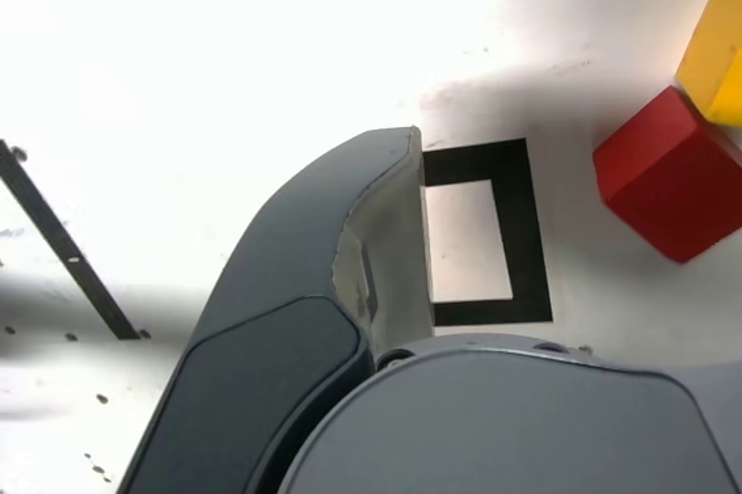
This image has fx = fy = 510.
**If I put my fingers on the right side of the red cube near (674, 178), from the camera's view, are they between the red cube near (674, 178) and the square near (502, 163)?**
no

**If you packed items into a bag while scanning the picture left to right, would the red cube near (674, 178) go in after the square?**
yes

